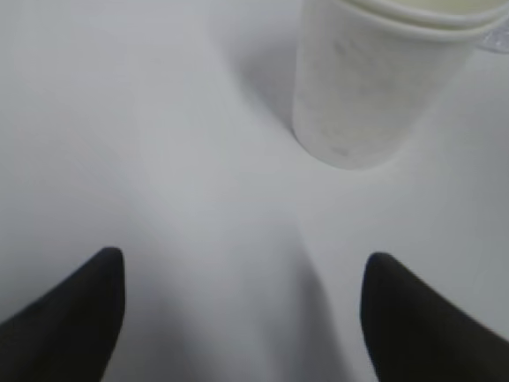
Question: remaining TCP advance to the cup at (370, 0)? Reply in plain English.
Answer: For the fingertips to be even with the cup at (370, 0), the arm must advance 3.2 cm.

Question: What left/right and up/down correction puts the cup at (370, 0) dead ahead of the jaws? Reply in plain English.
Answer: The sideways and vertical offset from the gripper's axis to the cup at (370, 0) is 3.5 cm to the right and 7.0 cm up.

